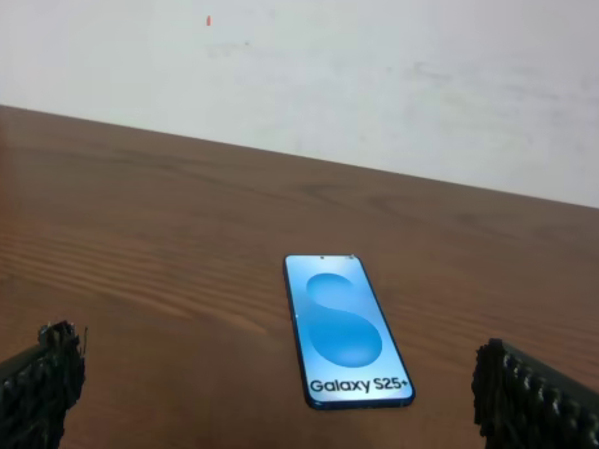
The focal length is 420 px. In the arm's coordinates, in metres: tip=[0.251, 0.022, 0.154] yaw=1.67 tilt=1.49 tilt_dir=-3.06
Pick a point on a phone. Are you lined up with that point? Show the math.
Phone: pixel (342, 329)
Where the gripper would land, going straight down: below the image
Offset right in the image ~ 0.069 m
Offset up in the image ~ 0.168 m
Image right, in the arm's axes = (cos(yaw), sin(yaw)) = (cos(1.67), sin(1.67)) = (-0.099, 0.995)
Image up, in the arm's axes = (-sin(yaw), cos(yaw)) = (-0.995, -0.099)
Move = offset right * image right + offset up * image up = 0.069 * (-0.099, 0.995) + 0.168 * (-0.995, -0.099) = (-0.174, 0.052) m
Goal = tip + move = (0.251, 0.022) + (-0.174, 0.052) = (0.077, 0.074) m
Length of the move = sqrt((-0.174)**2 + 0.052**2) = 0.182 m
Lined up (within 0.02 m)? 0.182 >= 0.02, so no
